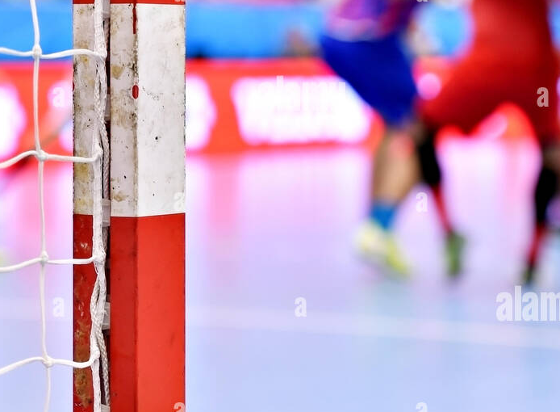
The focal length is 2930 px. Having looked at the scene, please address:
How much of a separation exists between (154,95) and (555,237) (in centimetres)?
1006

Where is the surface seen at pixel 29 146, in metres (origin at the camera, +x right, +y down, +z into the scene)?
(-1.74, -0.41, 20.35)

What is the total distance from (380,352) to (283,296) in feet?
7.26

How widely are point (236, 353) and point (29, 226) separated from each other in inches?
242

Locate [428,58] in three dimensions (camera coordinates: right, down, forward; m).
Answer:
(1.37, -1.36, 27.15)

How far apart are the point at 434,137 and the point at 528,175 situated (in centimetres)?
959

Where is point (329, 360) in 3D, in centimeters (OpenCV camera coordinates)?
(18, 55, 1047)

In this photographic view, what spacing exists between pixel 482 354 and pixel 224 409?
6.36 ft

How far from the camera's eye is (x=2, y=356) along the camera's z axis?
10351mm

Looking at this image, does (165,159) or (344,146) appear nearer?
(165,159)

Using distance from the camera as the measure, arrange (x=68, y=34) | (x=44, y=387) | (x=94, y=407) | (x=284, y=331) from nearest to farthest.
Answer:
1. (x=94, y=407)
2. (x=44, y=387)
3. (x=284, y=331)
4. (x=68, y=34)

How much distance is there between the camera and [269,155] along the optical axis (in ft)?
84.2

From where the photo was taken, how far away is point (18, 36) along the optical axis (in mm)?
22007

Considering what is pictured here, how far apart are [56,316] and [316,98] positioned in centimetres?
1465

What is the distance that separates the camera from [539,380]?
988 centimetres

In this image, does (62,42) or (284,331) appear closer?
(284,331)

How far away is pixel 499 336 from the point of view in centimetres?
1134

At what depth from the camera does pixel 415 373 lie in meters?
10.0

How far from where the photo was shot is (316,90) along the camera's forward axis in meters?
26.8

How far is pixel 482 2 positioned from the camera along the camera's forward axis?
1397cm

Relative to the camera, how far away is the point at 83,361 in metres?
6.25

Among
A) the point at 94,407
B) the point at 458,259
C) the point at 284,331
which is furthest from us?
the point at 458,259

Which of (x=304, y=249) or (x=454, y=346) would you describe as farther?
(x=304, y=249)
